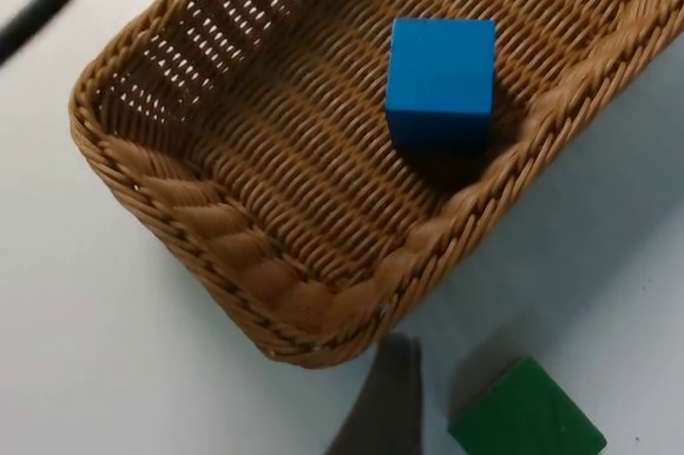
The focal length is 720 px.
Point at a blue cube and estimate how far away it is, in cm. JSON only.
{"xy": [441, 68], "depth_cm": 33.8}
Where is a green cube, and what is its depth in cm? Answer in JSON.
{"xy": [525, 416], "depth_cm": 31.0}
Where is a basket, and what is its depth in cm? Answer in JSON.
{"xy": [229, 119], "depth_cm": 40.1}
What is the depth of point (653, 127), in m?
0.388
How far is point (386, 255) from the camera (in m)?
0.372
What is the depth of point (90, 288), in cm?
39.5
